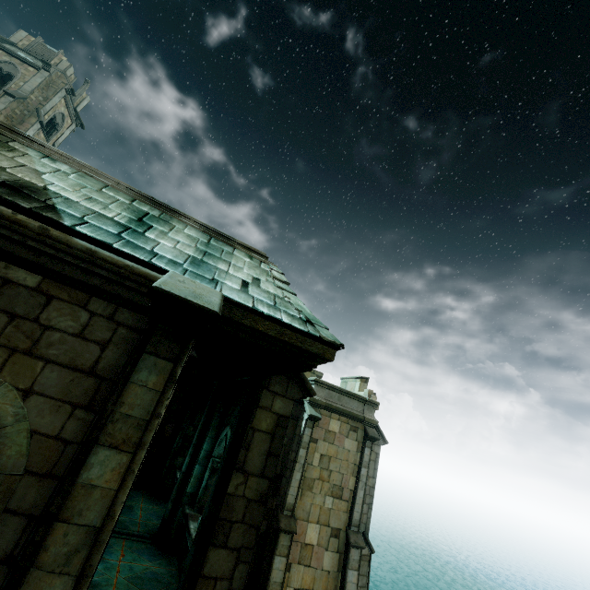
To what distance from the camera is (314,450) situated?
1470cm

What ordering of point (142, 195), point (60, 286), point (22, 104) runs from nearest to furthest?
point (60, 286) → point (142, 195) → point (22, 104)

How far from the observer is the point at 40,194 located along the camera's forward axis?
361 centimetres

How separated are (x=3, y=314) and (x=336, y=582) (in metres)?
17.0

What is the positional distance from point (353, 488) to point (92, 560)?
15366 millimetres

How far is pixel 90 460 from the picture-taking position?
2.65 meters

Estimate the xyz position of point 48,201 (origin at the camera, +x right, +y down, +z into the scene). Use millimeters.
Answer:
(-2998, -1137, 3586)

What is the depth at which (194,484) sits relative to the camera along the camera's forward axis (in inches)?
300

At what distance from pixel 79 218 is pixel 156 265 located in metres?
1.03

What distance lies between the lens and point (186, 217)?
17.4 feet

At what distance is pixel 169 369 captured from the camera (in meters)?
3.11

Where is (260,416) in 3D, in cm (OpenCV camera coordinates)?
(-65, 228, 554)

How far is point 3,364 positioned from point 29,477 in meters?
1.03

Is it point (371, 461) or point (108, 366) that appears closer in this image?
point (108, 366)

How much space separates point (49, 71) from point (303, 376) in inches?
1476

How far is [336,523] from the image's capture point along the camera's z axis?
1410 cm

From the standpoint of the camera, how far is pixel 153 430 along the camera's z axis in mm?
2885

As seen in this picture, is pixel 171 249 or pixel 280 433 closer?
pixel 171 249

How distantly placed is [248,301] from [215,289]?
47 centimetres

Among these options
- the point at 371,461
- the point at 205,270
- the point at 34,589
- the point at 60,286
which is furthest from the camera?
the point at 371,461

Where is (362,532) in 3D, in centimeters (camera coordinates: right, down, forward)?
(331, 1161, 1443)

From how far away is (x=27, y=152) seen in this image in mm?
4250

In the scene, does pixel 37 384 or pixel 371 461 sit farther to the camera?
pixel 371 461
